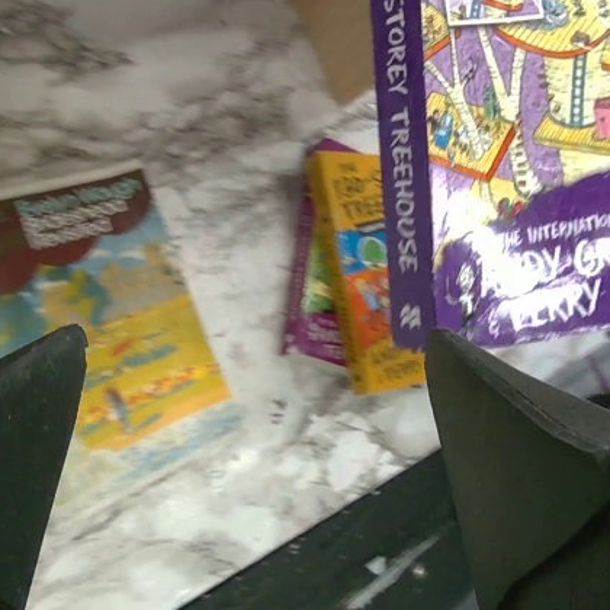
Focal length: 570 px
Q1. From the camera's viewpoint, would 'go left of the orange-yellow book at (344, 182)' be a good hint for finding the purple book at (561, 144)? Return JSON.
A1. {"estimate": "no"}

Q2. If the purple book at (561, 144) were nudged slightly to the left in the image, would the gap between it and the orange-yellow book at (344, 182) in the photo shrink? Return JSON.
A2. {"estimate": "yes"}

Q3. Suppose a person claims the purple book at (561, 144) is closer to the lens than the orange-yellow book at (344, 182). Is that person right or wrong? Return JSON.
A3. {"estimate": "right"}

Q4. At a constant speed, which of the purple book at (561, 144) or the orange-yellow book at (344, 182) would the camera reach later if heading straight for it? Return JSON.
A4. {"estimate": "the orange-yellow book"}

